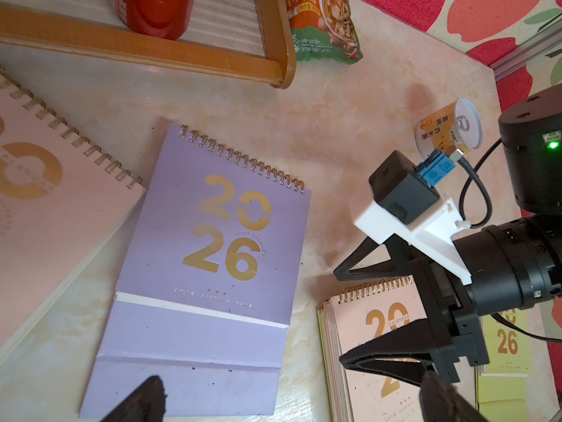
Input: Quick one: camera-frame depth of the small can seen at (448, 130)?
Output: In this image, the depth of the small can seen at (448, 130) is roughly 386 mm.
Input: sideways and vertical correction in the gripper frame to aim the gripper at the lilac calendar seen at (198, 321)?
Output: The sideways and vertical offset from the gripper's axis to the lilac calendar seen at (198, 321) is 75 mm to the left and 75 mm down.
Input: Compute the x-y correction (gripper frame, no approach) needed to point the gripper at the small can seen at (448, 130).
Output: The alignment correction needed for the small can seen at (448, 130) in the end effector's frame is 232 mm to the right and 38 mm up.
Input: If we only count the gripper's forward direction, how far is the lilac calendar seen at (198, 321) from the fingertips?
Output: Moving straight along its axis, the tool tip reaches the level of the lilac calendar seen at (198, 321) after 108 mm.
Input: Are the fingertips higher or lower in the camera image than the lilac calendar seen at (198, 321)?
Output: The fingertips are lower in the camera image.
